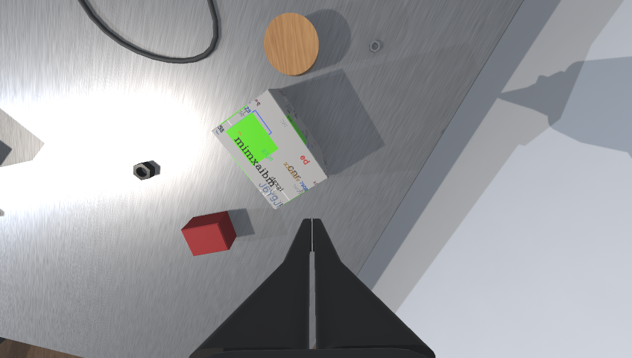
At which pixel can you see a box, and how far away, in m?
(273, 148), 0.211 m

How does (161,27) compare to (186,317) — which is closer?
(161,27)

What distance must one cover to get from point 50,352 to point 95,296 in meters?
1.799

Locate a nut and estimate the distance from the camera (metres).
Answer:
[370, 46], 0.243 metres

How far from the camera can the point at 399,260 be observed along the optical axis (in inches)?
20.51

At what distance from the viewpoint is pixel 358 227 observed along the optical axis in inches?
12.80

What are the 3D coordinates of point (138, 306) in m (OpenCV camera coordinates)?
(-0.280, 0.202, 0.379)

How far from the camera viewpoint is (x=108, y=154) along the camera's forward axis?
0.290 meters

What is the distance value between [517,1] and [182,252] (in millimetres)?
488

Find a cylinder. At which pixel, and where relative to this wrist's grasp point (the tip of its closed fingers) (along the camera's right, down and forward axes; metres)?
(291, 44), offset (-0.019, -0.148, 0.063)

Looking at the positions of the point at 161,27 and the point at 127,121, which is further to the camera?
the point at 127,121

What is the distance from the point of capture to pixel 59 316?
15.22 inches

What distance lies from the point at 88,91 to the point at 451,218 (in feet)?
1.769

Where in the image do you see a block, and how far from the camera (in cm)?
(209, 233), 29.1 cm

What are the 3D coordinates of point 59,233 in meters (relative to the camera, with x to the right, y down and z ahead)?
(-0.353, 0.076, 0.330)

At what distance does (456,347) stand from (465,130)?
37.2 centimetres

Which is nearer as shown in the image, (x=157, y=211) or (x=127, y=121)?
(x=127, y=121)

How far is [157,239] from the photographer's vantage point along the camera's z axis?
1.092ft

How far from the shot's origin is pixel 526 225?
11.67 inches

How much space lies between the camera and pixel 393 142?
283mm

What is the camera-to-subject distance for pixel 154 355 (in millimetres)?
419
